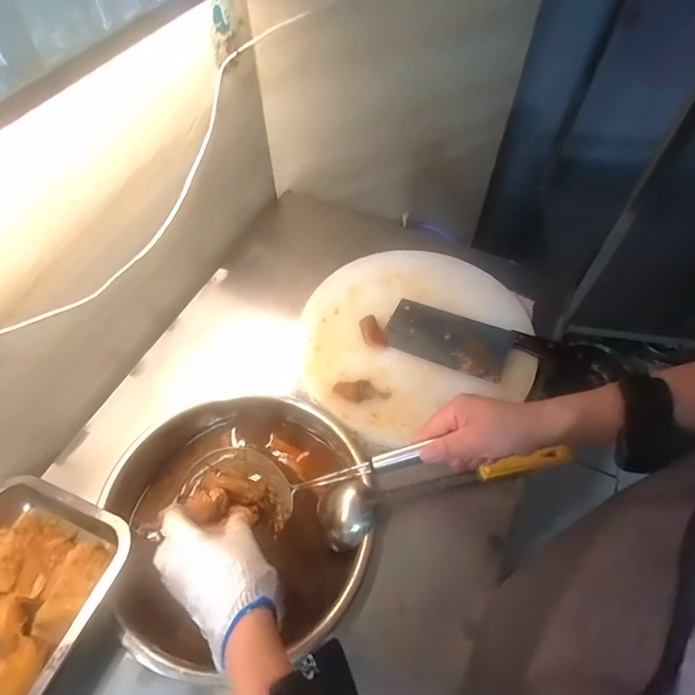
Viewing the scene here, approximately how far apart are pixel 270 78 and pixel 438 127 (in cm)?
42.1

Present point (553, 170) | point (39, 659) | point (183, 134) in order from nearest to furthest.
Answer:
point (39, 659) → point (183, 134) → point (553, 170)

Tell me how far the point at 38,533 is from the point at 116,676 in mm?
192

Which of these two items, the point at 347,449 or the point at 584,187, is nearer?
the point at 347,449

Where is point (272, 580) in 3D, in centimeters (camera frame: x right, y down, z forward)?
(-6.9, 21.6, 42.4)

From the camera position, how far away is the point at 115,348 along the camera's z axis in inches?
27.92

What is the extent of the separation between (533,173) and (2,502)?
1.410 m

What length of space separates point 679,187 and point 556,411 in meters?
1.186

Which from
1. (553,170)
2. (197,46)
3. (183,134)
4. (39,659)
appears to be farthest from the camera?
(553,170)

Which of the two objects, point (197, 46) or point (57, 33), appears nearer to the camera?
point (197, 46)

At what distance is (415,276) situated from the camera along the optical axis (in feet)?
2.629

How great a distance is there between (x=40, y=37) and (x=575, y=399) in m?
1.267

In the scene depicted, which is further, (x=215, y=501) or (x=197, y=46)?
(x=197, y=46)

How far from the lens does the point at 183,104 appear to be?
0.690m

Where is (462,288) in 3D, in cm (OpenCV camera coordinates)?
(19.5, -10.1, 78.1)

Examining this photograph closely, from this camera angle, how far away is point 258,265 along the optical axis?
0.862 meters

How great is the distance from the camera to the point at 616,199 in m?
1.382

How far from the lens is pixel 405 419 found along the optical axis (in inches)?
25.49

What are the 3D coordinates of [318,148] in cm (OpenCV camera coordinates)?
(-6.7, -46.0, 105.7)

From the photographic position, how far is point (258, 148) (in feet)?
2.732

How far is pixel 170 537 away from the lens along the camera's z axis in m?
0.461

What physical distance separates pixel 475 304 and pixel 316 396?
305mm

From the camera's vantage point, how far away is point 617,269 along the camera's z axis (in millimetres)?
997
